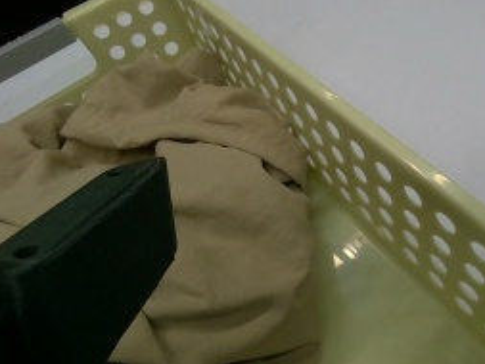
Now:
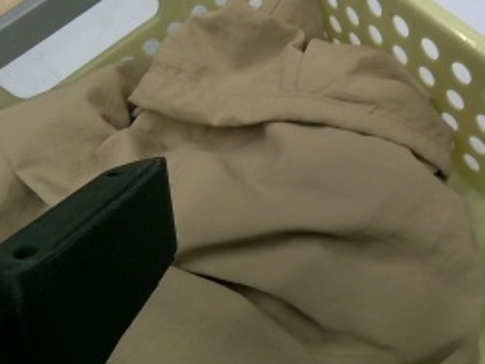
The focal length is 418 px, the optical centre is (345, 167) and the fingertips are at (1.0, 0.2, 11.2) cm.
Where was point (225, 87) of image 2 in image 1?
[134, 120]
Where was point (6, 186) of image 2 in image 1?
out of view
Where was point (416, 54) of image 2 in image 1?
[287, 102]
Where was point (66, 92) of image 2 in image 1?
[8, 125]
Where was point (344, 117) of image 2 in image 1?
[211, 135]
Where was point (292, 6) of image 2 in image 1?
[196, 62]
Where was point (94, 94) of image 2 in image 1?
[29, 126]
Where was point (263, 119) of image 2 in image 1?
[153, 139]
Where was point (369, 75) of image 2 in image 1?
[239, 106]
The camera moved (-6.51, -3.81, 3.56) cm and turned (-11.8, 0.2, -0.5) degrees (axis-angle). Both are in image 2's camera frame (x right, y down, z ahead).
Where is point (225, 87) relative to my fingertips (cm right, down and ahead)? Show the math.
Same point in image 1: (134, 120)
Lens distortion: small
Without the rotation = (134, 120) rotated by (11.8, -0.2, 0.5) degrees = (123, 27)
Shift in x = 123 - 225 = -102 px
Pixels from centre = 123 - 345 = -222 px
Depth = (focal length * move right - pixels from centre * move ahead) / shift = (418 * (-6.51) - (-222) * 3.56) / (-102) = (-2721.18 - (-790.32)) / (-102) = -1930.86 / (-102) = 18.9 cm
Right of the camera = (x - centre x) * depth / focal length = (225 - 345) * 18.9 / 418 = -5.4 cm
Down from the camera = (y - centre y) * depth / focal length = (87 - 167) * 18.9 / 418 = -3.6 cm
From the fingertips = (right, down, depth) - fingertips = (-5.4, -3.6, 18.9) - (1.0, 0.2, 11.2) = (-6.4, -3.8, 7.7) cm
Between the fingers? no
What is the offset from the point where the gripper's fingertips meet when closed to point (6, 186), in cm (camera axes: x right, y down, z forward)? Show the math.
Same point in image 1: out of view, so can't triangulate
Depth by eye ≈ 17.8 cm
Right of the camera ≈ -14.6 cm
Down from the camera ≈ 0.9 cm
From the fingertips = (right, down, depth) - fingertips = (-14.6, 0.9, 17.8) - (1.0, 0.2, 11.2) = (-15.6, 0.7, 6.6) cm
Between the fingers? no
